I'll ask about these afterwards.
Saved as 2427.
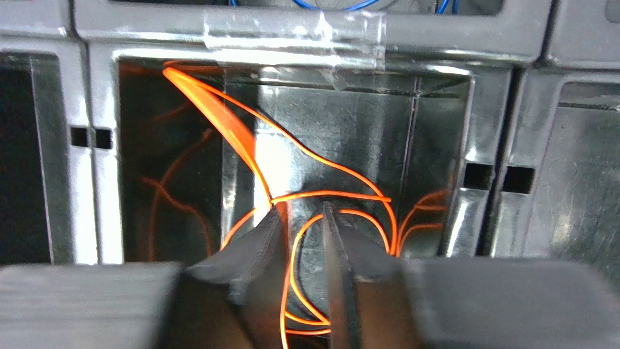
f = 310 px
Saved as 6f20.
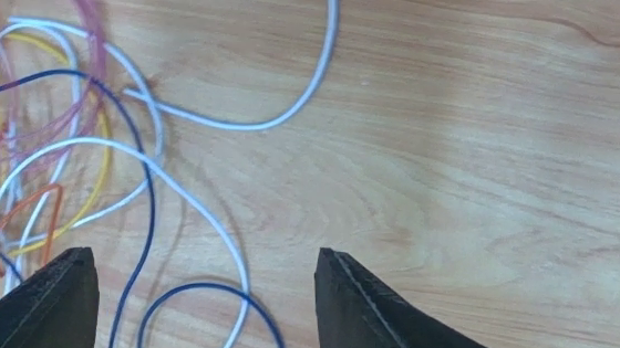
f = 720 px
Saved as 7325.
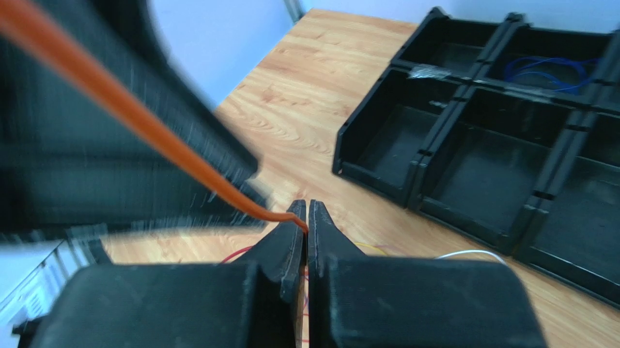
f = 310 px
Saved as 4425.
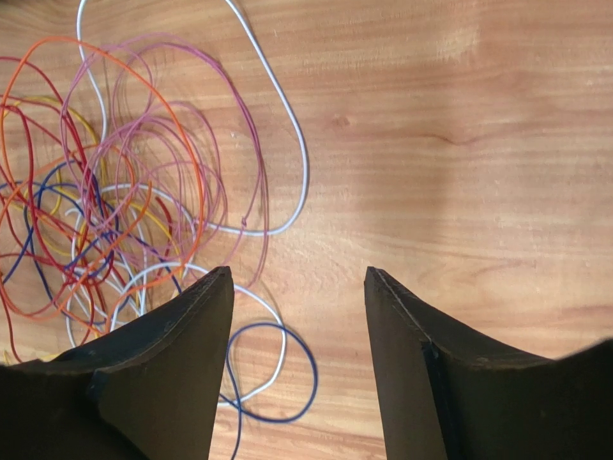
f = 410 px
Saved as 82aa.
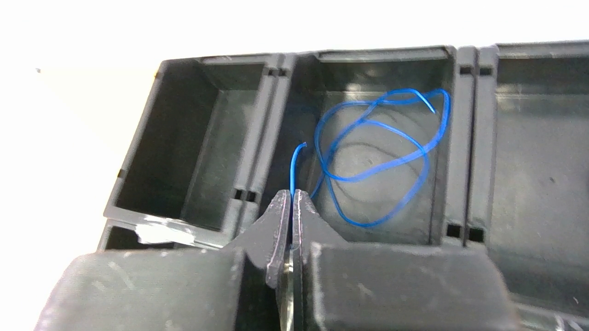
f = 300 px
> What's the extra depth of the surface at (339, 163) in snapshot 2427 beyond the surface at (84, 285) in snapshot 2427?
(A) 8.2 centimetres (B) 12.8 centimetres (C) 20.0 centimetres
B
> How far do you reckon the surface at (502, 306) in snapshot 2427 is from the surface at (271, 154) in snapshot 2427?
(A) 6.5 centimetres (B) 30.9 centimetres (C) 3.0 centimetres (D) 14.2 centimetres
D
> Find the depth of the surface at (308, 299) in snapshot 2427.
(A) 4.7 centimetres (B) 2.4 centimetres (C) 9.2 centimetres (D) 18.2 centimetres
D
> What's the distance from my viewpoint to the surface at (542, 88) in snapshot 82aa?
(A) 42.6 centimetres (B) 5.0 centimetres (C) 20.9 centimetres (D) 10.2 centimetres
C
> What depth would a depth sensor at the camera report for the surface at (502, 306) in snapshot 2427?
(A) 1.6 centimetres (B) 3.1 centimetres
B
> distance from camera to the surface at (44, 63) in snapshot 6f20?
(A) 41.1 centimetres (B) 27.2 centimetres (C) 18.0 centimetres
B
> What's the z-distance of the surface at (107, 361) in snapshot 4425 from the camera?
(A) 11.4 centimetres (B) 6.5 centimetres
B
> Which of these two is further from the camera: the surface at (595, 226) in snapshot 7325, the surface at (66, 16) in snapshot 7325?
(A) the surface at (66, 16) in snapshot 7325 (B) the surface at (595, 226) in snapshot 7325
B
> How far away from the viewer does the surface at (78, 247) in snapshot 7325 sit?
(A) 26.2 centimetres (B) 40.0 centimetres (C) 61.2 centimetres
C
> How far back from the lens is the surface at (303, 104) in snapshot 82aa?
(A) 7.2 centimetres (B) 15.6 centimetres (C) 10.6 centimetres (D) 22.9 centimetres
D
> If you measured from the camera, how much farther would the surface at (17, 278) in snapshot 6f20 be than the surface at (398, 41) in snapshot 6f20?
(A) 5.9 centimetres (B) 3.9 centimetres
B
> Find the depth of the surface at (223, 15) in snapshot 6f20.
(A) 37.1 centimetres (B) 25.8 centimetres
B
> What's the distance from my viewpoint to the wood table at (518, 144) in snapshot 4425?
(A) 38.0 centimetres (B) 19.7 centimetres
B
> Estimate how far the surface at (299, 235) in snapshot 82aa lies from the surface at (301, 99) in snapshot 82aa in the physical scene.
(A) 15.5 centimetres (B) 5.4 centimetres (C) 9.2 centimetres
A
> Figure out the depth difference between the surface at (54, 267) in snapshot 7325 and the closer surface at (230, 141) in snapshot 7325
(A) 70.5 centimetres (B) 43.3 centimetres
B
